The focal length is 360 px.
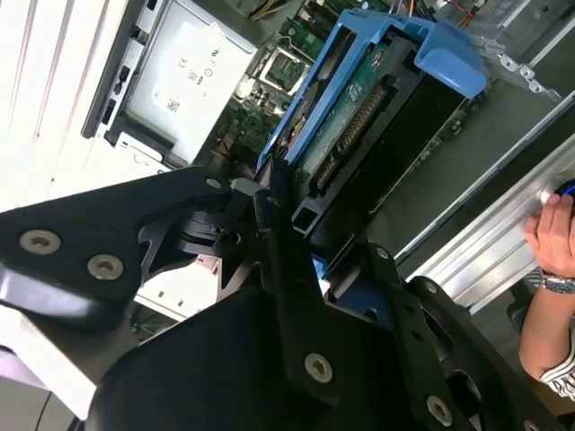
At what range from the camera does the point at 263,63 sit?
409 millimetres

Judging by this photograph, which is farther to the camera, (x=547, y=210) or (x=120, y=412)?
(x=547, y=210)

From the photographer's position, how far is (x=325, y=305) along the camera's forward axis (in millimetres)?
80

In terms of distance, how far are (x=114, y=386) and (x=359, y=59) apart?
0.424ft

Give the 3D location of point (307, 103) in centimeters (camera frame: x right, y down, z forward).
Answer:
(1.1, -5.8, 18.7)

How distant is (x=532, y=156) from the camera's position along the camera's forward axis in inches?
12.32

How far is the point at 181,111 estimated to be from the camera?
329mm

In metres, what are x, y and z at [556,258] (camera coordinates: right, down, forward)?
(0.386, 0.063, 0.503)

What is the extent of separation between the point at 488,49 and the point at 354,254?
0.290m

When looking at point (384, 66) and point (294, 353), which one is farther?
point (384, 66)

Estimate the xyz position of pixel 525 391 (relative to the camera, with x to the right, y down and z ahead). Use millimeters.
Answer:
(59, 44, 87)

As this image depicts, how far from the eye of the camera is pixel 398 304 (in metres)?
0.092

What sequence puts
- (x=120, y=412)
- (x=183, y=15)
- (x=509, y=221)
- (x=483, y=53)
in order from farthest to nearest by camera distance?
(x=509, y=221) → (x=483, y=53) → (x=183, y=15) → (x=120, y=412)

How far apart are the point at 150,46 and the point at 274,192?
248mm

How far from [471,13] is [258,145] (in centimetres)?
28.2

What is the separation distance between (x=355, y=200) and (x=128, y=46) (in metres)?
0.264

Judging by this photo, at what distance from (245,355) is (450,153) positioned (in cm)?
43.2

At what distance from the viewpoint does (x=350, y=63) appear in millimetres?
138

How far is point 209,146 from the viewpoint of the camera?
1.379 feet

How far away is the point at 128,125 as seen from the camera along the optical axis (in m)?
0.335

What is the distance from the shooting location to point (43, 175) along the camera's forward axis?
1.842 feet

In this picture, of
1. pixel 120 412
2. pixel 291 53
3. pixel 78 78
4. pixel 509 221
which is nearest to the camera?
pixel 120 412

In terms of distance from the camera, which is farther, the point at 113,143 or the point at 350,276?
the point at 113,143
